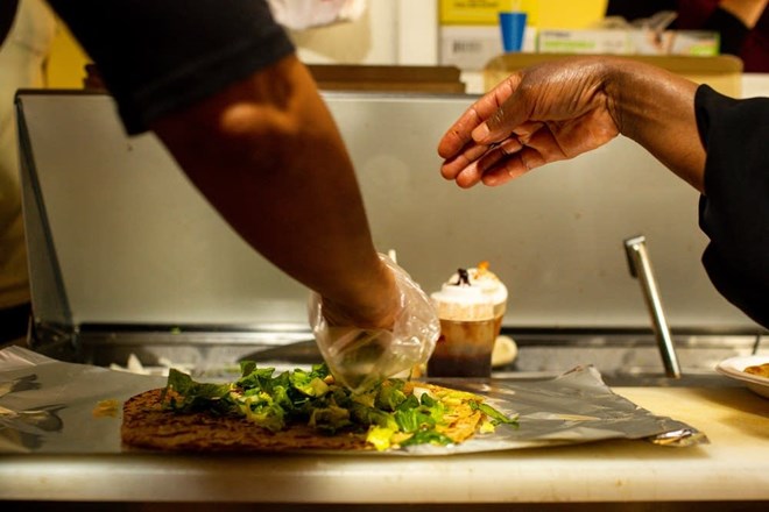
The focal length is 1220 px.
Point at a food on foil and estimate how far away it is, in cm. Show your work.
Pixel: (300, 413)
Edges: (125, 413), (513, 417)
Size in pixels = √((513 - 125)² + (417 - 413)²) = 388 px
Physical size ≈ 30.5 cm
Distance from the camera = focal length × physical size / size in pixels = 1220 × 30.5 / 388 = 95.9 cm
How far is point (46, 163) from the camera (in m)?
1.27
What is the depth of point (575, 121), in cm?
107.2
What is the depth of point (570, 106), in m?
1.04
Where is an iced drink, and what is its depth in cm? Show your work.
Pixel: (467, 324)
Edges: (454, 376), (480, 265)
Size in pixels = √((480 - 454)² + (376 - 265)²) = 114 px
Physical size ≈ 10.8 cm
Distance from the camera = focal length × physical size / size in pixels = 1220 × 10.8 / 114 = 115.6 cm
